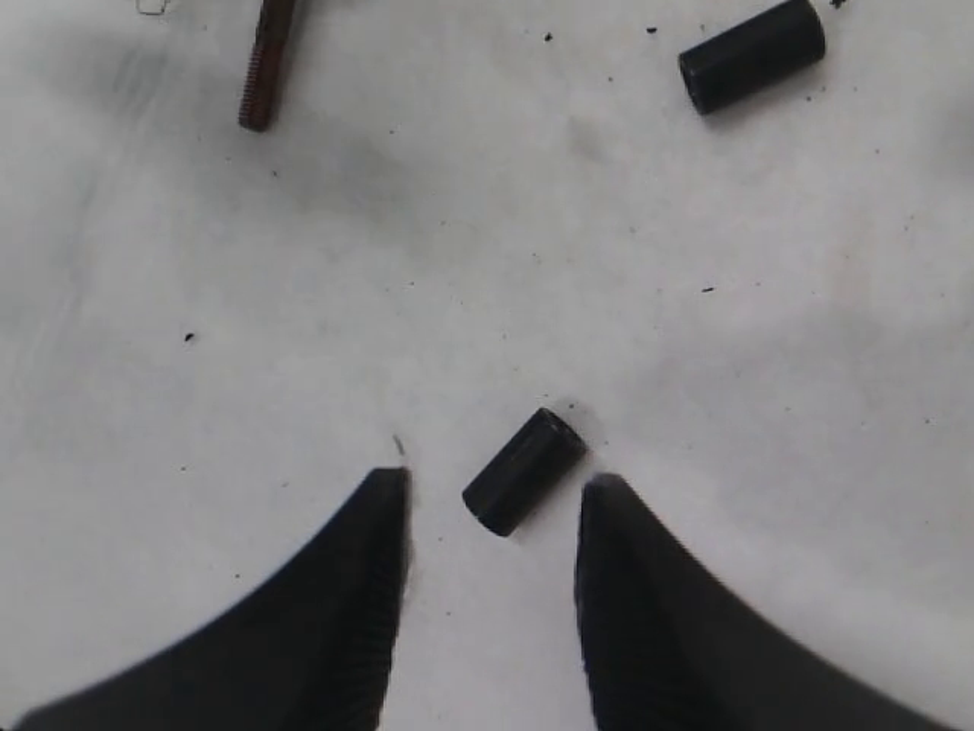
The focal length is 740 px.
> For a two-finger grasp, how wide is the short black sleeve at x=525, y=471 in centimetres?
1.7 centimetres
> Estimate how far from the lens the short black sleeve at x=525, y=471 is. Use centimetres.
20.1 centimetres
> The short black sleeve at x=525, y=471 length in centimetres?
3.6 centimetres
